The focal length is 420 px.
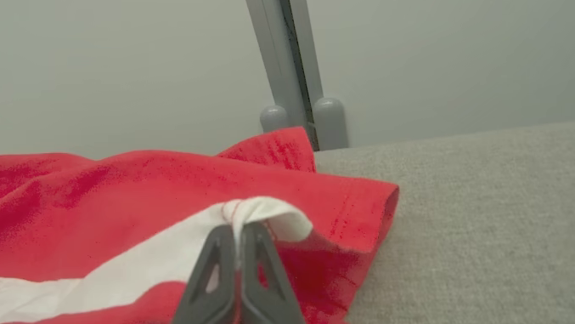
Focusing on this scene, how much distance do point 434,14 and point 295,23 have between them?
0.498 ft

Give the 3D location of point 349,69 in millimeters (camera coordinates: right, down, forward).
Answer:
(74, -114, 544)

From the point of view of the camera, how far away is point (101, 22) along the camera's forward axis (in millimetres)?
536

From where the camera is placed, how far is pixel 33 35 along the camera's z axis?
1.819ft

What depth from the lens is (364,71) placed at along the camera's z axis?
0.545 m

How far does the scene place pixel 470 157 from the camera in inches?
9.08

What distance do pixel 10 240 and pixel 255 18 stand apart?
39.8 centimetres

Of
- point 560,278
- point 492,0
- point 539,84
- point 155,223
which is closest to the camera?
point 560,278

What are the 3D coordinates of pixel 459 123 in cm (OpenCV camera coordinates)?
(21.7, -4.7, 57.2)

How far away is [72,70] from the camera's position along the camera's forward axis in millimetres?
582

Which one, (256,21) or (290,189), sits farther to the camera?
(256,21)

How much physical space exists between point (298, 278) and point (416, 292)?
4.9cm

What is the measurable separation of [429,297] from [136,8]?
50.0cm

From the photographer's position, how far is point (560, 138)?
0.232m

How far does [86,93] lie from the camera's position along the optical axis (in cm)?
60.4

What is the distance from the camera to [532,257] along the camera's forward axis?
0.544 feet

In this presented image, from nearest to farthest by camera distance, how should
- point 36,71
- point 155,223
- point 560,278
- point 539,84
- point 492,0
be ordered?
point 560,278 < point 155,223 < point 492,0 < point 539,84 < point 36,71

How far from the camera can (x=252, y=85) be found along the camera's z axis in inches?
22.61

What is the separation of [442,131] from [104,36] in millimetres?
465

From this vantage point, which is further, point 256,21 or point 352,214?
point 256,21

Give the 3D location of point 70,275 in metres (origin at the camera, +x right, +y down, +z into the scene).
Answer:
(-0.103, 0.054, 0.184)

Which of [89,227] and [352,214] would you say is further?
[89,227]

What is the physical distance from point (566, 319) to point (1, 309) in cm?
22.3
